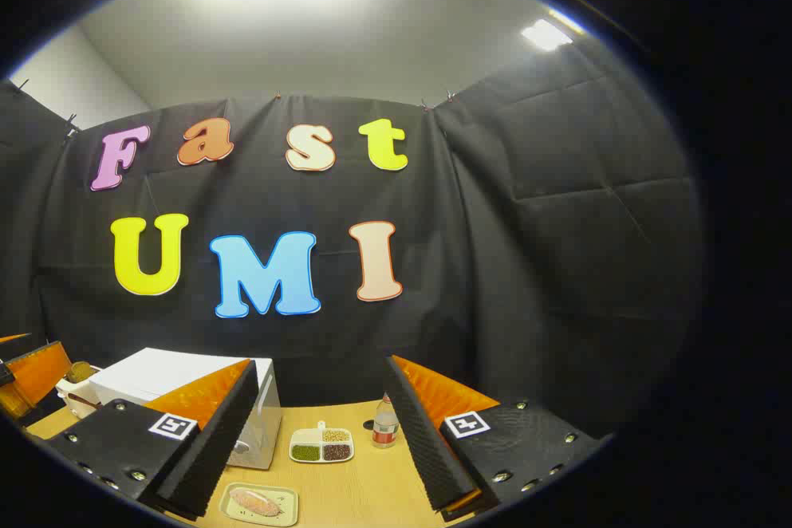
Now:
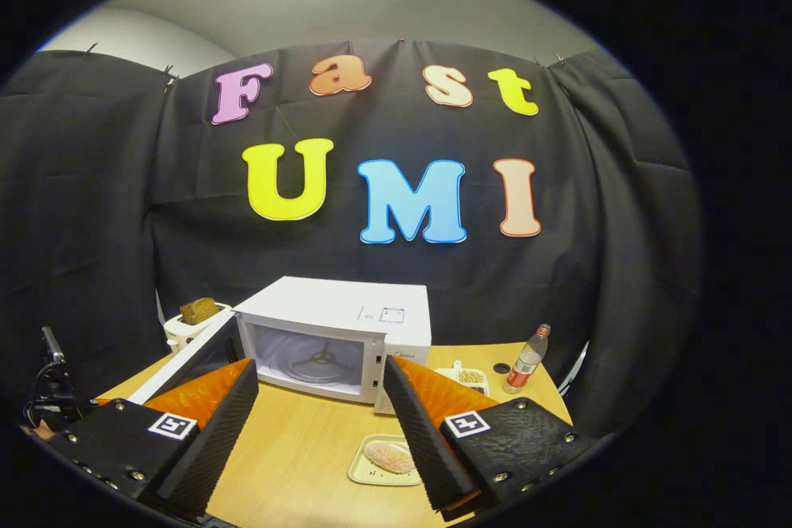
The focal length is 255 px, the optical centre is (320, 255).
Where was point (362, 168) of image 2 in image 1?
[214, 245]
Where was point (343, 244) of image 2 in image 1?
[201, 318]
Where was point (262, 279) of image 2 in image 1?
[130, 348]
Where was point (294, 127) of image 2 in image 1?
[157, 200]
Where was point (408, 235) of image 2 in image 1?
[261, 309]
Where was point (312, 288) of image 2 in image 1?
[164, 362]
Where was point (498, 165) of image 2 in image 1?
[354, 230]
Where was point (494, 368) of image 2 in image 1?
[364, 424]
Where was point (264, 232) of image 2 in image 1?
[134, 302]
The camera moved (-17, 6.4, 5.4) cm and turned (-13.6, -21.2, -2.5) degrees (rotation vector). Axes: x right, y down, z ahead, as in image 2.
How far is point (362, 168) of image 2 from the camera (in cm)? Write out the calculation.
Match in image 1: (214, 245)
Lens distortion: too large to triangulate
Depth by eye ≈ 73.9 cm
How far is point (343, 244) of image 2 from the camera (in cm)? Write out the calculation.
Match in image 1: (201, 318)
Lens distortion: too large to triangulate
Depth by eye ≈ 78.9 cm
